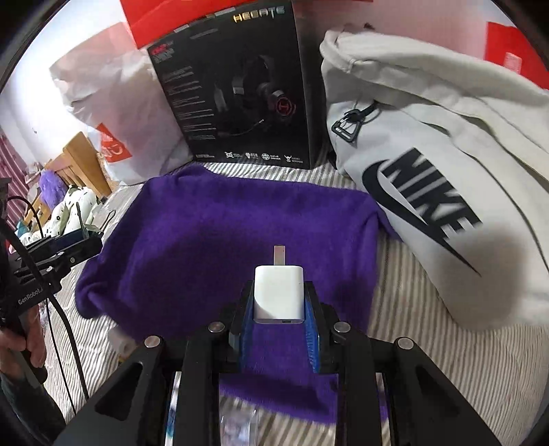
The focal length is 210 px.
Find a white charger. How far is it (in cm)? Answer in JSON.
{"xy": [279, 299], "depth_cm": 9.9}
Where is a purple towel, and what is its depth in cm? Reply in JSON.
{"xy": [182, 254], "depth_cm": 23.5}
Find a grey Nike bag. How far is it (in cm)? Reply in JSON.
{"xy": [450, 151], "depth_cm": 11.1}
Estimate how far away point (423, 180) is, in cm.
13.4
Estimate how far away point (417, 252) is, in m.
0.166
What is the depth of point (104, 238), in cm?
29.3
